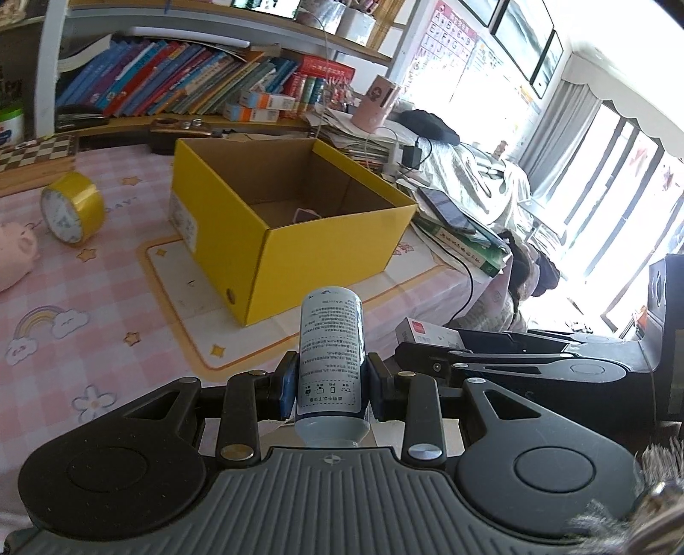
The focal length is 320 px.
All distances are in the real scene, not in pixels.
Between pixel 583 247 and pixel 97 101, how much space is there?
448.5 cm

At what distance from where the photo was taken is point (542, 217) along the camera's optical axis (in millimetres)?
1951

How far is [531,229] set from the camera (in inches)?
78.49

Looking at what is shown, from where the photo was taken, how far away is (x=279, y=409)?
97 millimetres

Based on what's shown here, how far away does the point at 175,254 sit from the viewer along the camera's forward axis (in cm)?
35.2

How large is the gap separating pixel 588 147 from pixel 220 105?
3975mm

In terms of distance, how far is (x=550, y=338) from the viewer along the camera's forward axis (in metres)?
0.176

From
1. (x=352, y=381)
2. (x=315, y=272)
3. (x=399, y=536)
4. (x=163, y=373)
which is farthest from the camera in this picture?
(x=315, y=272)

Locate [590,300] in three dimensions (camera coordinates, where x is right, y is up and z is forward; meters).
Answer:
(3.170, -0.198, 2.938)

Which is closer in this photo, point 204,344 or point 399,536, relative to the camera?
point 399,536

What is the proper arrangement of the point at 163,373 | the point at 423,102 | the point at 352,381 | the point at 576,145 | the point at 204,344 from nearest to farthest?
the point at 352,381 < the point at 163,373 < the point at 204,344 < the point at 423,102 < the point at 576,145

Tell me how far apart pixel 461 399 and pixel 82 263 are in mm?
386

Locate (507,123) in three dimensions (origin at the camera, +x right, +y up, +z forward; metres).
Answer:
(1.518, 1.379, 2.177)

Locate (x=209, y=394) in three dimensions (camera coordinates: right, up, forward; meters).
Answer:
(-0.038, -0.035, 0.091)

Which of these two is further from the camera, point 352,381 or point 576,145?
point 576,145

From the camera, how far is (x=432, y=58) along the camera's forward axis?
125.9 centimetres

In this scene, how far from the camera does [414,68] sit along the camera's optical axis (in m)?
1.257

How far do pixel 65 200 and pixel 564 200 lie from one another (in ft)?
14.124

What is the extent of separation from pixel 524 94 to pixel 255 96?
2596mm

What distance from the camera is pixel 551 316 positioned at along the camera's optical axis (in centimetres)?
223.8

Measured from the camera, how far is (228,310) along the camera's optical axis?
0.319m

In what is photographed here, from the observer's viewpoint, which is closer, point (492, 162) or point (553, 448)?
point (553, 448)

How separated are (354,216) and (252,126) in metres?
0.595
